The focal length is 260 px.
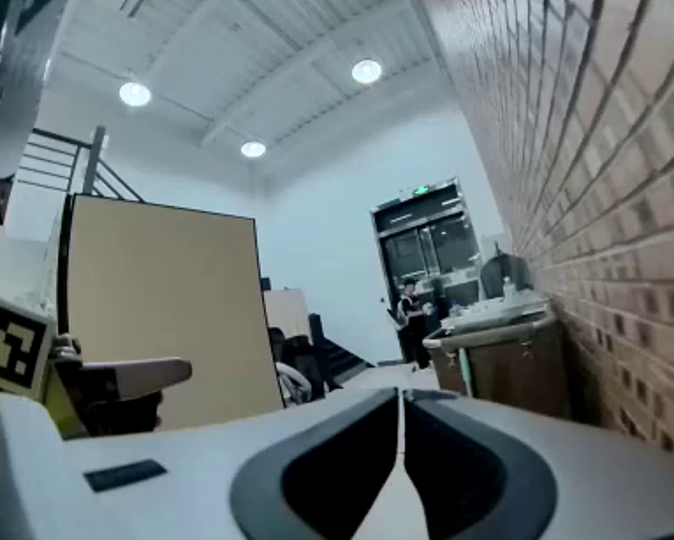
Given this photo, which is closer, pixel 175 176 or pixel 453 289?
pixel 453 289

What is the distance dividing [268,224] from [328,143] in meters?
2.70

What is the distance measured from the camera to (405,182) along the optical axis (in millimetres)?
5068

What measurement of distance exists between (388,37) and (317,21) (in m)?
1.38

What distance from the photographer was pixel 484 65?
0.81 meters

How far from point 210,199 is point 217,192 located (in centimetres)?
30.2

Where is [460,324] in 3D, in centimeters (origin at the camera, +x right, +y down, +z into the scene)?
(49.6, 23.0, 99.6)

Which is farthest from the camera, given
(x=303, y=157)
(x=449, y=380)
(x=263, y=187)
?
(x=263, y=187)

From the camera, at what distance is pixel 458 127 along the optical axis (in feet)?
14.39

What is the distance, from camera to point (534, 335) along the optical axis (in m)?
0.60

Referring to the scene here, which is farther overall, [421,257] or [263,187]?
[263,187]

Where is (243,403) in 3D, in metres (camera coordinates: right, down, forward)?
(-0.472, 0.643, 1.243)

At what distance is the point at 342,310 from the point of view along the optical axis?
6.01 meters

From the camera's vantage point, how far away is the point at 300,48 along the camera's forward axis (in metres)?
4.33

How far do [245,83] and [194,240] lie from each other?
5500 millimetres

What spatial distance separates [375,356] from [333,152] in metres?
4.79

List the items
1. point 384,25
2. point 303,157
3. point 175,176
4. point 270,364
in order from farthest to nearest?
point 303,157 > point 175,176 > point 384,25 > point 270,364

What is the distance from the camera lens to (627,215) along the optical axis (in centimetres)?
23.3

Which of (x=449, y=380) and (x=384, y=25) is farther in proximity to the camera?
(x=384, y=25)

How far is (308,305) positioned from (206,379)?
5396mm

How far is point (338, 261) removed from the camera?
602.7 cm

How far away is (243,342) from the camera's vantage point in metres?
1.33

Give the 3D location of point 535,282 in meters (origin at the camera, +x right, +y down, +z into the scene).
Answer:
(1.440, 0.104, 1.593)
